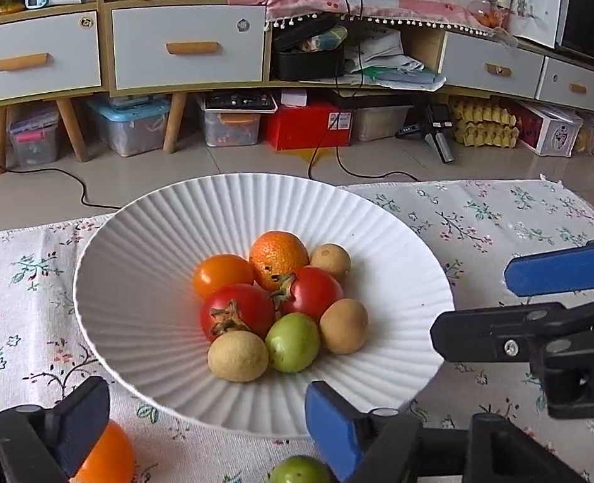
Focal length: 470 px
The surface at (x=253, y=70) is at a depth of 1080 mm.
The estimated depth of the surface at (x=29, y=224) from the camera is 850 mm.
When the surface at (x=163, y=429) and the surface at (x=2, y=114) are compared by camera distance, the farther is the surface at (x=2, y=114).
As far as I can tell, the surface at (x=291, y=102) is 1184 mm from the camera.
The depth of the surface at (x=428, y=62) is 1270 mm.
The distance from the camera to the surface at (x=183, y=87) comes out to 1043 mm.
